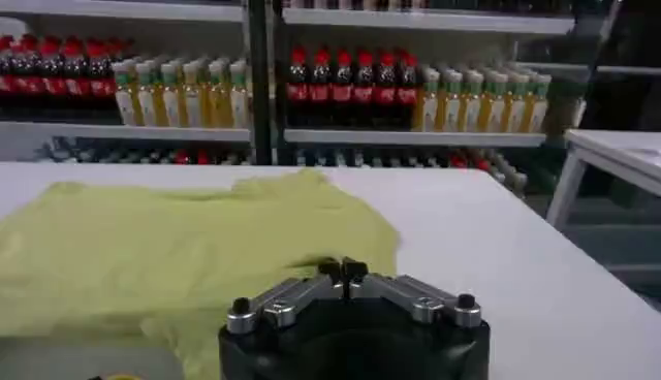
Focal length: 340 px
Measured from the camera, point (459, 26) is 1.036 metres away.
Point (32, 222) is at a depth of 0.448 metres.
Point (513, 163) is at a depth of 1.343 metres.
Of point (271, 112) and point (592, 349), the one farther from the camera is point (271, 112).
